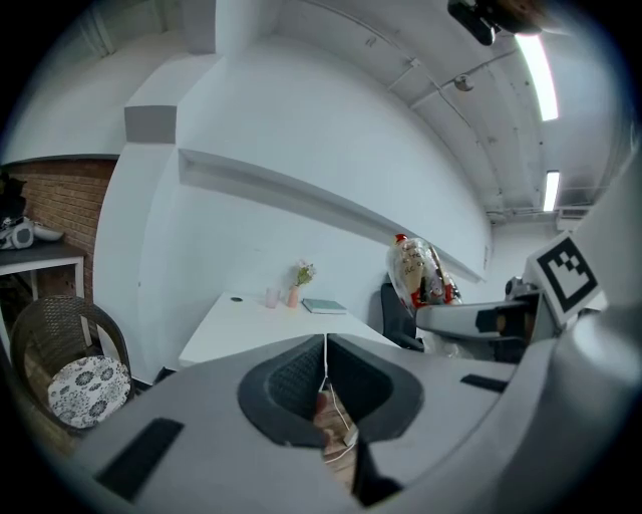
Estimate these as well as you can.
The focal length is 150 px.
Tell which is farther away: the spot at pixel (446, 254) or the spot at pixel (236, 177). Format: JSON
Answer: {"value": "spot at pixel (446, 254)"}
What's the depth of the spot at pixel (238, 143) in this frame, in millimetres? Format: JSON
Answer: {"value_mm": 649}
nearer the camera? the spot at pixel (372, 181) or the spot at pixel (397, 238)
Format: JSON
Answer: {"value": "spot at pixel (397, 238)"}
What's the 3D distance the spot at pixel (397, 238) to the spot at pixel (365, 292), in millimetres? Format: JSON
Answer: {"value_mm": 1075}
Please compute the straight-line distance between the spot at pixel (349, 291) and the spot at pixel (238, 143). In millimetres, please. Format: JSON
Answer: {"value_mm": 1217}
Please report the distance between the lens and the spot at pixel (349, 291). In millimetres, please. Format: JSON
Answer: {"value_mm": 1136}
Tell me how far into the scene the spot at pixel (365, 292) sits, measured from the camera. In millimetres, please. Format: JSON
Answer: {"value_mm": 1199}
